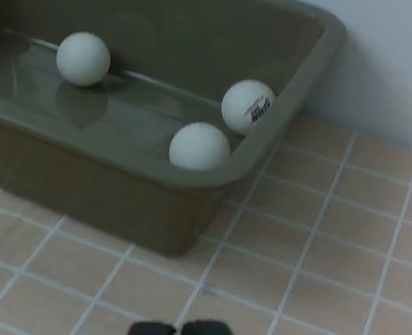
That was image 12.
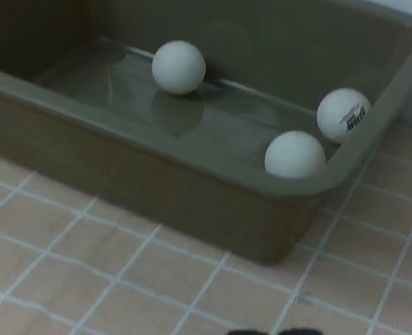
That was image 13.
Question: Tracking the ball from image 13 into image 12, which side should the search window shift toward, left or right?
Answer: left

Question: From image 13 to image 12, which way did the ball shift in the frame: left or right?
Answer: left

